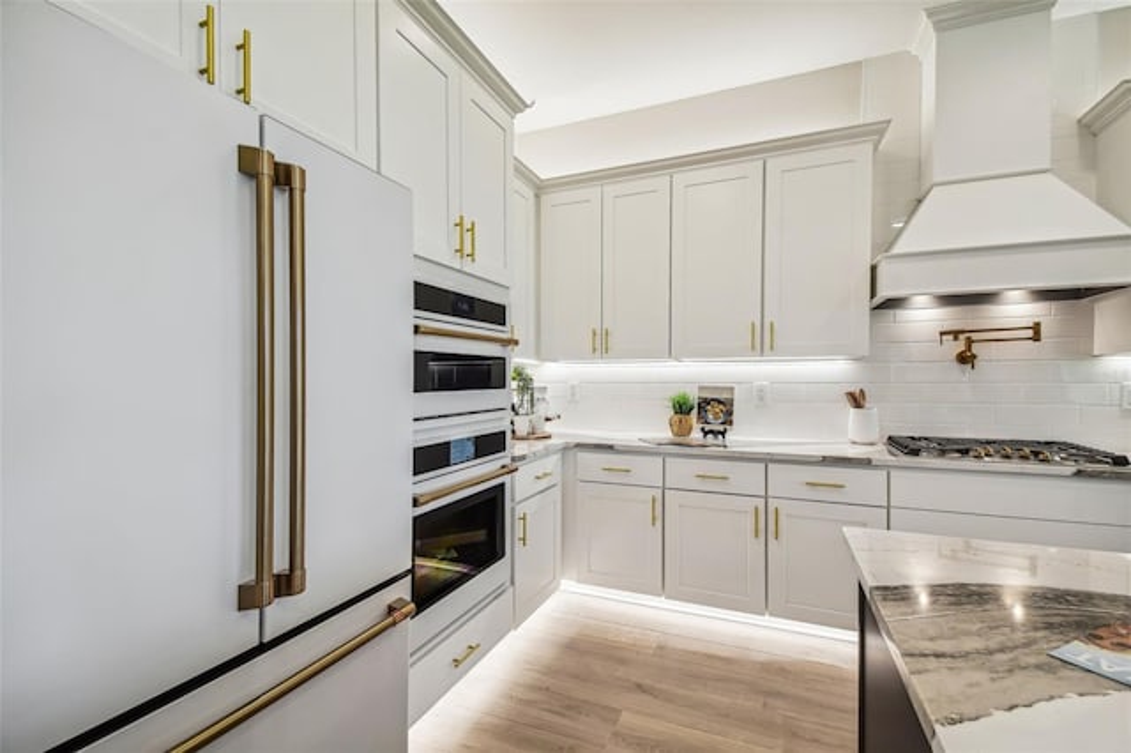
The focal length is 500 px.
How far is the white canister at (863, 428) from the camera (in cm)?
270.3
